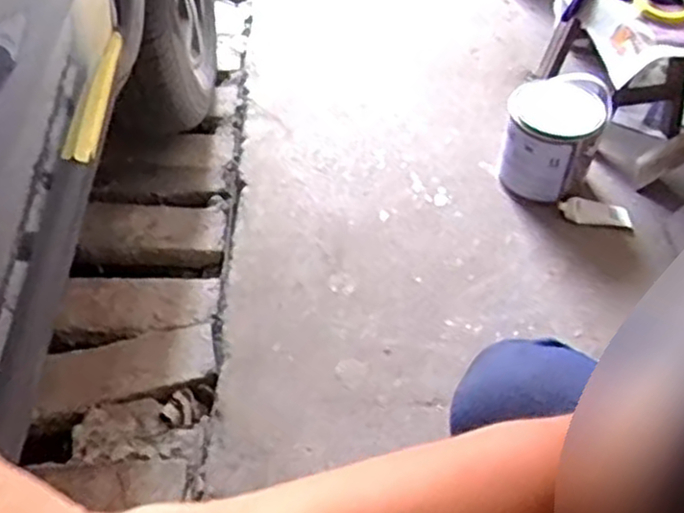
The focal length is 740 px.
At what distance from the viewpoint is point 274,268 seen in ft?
4.064

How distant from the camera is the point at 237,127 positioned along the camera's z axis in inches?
62.38

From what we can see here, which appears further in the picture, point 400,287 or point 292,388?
point 400,287

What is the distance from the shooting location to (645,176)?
1.371 meters

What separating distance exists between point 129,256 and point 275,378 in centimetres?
44.6

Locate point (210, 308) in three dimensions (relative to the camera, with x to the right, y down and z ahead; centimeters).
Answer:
(-21.8, 8.7, 124.0)

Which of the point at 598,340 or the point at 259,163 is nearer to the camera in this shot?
the point at 598,340

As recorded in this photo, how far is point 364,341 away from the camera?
1127 millimetres

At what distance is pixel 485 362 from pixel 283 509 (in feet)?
1.111

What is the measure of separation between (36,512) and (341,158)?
1228mm

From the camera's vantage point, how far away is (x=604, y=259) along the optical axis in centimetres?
125.4

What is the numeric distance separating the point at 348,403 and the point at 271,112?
0.744 meters

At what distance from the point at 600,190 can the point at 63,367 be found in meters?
0.978

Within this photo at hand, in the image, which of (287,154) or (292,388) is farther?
(287,154)

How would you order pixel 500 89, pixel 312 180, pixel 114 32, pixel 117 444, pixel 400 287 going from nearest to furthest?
pixel 114 32
pixel 117 444
pixel 400 287
pixel 312 180
pixel 500 89

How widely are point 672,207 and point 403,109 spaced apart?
0.562m

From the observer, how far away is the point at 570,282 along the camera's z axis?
1197 millimetres

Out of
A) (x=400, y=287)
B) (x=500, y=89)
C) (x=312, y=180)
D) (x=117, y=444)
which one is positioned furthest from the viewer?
(x=500, y=89)

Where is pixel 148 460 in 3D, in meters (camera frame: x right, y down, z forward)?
(-0.265, 0.280, 1.027)

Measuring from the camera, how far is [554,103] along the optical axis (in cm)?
130.3

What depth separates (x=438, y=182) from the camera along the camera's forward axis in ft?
4.579

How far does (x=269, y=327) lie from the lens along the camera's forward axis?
1.146m

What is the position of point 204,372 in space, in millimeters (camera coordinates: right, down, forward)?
(-212, 178, 1150)
